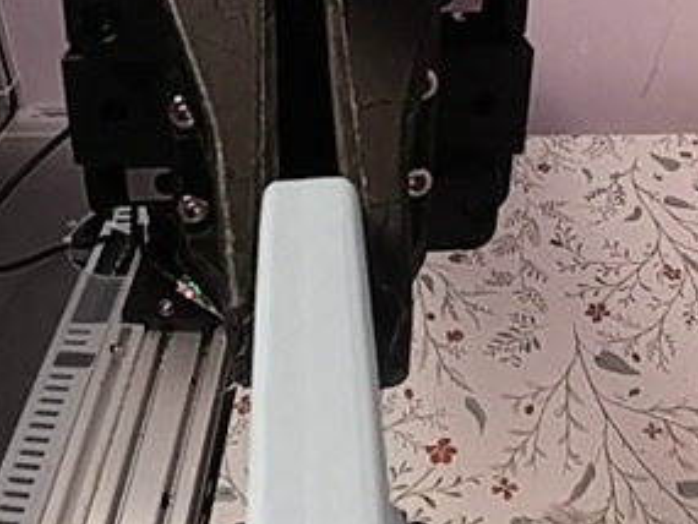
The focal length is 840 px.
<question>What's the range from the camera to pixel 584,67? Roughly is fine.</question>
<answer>Approximately 78 centimetres</answer>
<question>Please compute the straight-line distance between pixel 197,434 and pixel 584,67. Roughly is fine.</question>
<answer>Approximately 52 centimetres</answer>
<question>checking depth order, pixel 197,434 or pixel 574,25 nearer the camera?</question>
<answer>Pixel 197,434</answer>
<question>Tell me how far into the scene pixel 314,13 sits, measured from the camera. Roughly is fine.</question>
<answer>Approximately 16 centimetres</answer>
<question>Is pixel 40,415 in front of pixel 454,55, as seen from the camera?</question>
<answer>No</answer>
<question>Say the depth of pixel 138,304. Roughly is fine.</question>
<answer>Approximately 59 centimetres</answer>
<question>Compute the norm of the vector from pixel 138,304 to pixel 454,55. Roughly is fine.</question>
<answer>Approximately 45 centimetres</answer>
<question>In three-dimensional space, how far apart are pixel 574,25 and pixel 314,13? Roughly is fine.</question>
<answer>Approximately 66 centimetres</answer>
